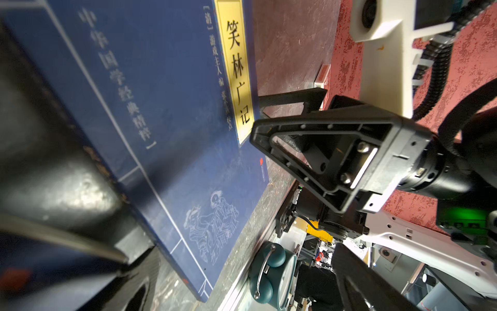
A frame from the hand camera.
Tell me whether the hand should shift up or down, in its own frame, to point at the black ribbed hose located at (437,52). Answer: It's up.
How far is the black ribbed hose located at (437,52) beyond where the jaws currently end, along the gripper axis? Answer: About 7.8 centimetres along the axis.
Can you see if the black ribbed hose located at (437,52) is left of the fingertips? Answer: no
